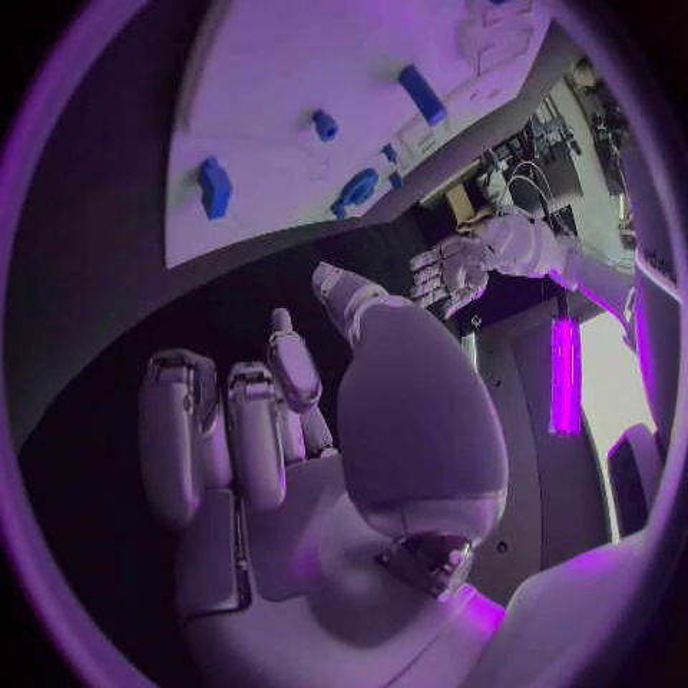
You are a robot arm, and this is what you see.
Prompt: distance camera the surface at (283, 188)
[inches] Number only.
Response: 6.2

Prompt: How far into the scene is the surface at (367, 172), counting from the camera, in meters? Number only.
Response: 0.221

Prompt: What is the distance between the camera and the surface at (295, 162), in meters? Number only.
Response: 0.133

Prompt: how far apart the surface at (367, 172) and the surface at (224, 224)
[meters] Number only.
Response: 0.189

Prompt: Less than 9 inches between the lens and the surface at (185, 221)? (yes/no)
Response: Yes.

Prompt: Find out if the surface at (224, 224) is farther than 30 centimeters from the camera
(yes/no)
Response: No.

